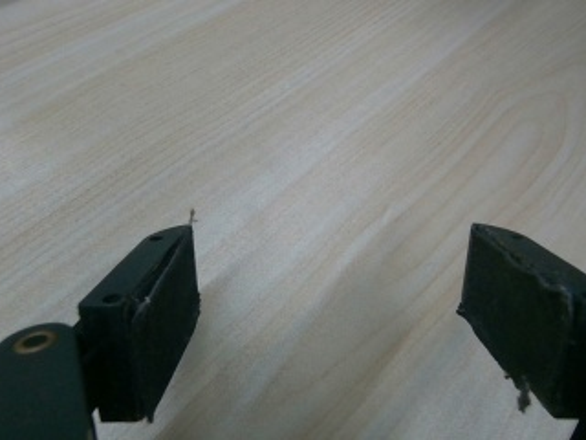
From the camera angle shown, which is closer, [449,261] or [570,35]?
[449,261]

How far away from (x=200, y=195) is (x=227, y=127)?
2.9 cm

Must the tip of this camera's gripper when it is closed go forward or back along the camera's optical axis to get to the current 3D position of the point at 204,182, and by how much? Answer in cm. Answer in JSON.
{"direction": "forward", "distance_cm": 2.0}

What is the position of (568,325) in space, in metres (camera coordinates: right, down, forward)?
(0.043, 0.016, 0.061)

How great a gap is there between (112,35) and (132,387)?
0.144m

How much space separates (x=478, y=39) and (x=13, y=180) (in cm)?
19.7

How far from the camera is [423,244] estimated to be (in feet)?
0.433

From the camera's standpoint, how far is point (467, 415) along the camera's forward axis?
0.110 meters

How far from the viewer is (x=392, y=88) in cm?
16.2

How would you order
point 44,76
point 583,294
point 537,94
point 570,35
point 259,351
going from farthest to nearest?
point 570,35
point 537,94
point 44,76
point 259,351
point 583,294

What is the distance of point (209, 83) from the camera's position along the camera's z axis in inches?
6.02

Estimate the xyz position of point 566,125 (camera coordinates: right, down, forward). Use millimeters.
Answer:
(116, -40, 164)

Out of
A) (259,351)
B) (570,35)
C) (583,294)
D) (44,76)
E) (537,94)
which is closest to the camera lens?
(583,294)

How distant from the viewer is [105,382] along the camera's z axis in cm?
6.6

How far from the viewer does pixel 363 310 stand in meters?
0.120

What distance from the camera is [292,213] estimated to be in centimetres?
13.2

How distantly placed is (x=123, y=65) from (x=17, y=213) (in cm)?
6.7

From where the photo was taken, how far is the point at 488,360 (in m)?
0.117

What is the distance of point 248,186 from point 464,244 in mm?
76

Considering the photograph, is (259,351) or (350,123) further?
(350,123)

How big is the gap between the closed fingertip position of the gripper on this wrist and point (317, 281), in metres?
0.015

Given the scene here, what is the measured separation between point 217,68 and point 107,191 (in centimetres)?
6.5

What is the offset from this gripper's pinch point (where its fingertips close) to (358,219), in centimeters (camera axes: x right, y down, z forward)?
(1.0, -0.8, 2.0)

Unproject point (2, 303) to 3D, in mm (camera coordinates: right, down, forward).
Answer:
(-80, 23, 110)

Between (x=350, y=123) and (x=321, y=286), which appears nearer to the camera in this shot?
(x=321, y=286)

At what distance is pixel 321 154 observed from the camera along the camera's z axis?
144 mm

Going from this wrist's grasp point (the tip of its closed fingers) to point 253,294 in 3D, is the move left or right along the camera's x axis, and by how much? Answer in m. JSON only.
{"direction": "left", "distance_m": 0.023}
